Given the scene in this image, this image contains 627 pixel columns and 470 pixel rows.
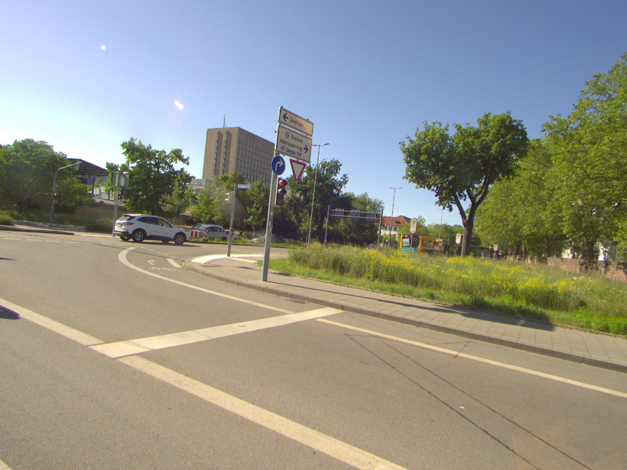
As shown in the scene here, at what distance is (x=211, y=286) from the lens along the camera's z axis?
10.7 meters

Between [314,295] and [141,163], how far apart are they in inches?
1975

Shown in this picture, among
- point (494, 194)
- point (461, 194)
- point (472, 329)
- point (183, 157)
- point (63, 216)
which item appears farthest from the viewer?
point (183, 157)

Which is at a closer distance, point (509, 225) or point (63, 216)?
point (63, 216)

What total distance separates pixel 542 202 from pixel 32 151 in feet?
171

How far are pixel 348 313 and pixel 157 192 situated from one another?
153ft

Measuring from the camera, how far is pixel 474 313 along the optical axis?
1032 cm

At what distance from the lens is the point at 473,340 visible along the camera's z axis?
7993mm

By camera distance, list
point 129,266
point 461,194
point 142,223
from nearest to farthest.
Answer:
1. point 129,266
2. point 142,223
3. point 461,194

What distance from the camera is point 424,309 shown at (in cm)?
1018

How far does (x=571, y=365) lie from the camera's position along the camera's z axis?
687 cm

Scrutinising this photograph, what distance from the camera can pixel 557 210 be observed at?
118 feet

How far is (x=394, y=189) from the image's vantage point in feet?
244

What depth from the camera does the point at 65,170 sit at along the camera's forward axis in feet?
138

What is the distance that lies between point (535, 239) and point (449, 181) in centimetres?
4295

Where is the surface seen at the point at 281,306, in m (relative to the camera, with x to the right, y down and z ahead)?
(-0.75, 1.62, 9.04)

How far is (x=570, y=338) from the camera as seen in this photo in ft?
28.2

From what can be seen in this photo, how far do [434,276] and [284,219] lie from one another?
2654 inches

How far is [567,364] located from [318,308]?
507 centimetres

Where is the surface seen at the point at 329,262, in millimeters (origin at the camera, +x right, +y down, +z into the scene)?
(628, 1048, 15324)

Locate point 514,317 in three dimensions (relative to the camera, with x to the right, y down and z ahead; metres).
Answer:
(5.31, 2.11, 10.26)

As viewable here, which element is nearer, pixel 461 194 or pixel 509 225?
pixel 461 194

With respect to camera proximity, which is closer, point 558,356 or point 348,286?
point 558,356
